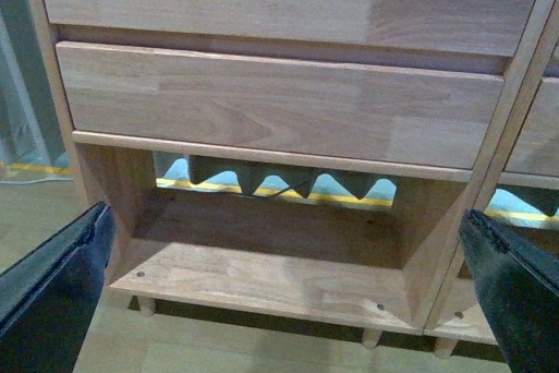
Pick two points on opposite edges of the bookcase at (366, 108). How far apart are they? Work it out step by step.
True span ~ 61.1 cm
Edges: (56, 108), (538, 109)
Span in pixels = sqrt((538 - 56)**2 + (109 - 108)**2) = 482 px
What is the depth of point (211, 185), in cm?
112.1
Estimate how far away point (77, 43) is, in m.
0.550
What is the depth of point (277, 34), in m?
0.495
